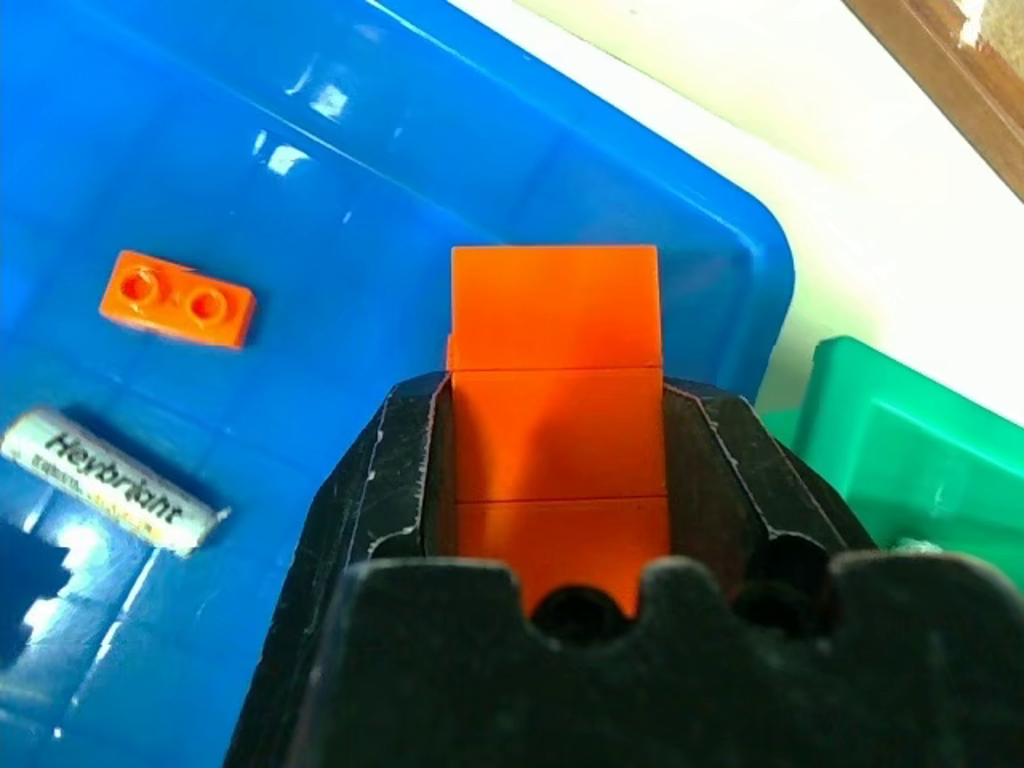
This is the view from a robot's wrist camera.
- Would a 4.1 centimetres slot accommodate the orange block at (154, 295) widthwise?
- Yes.
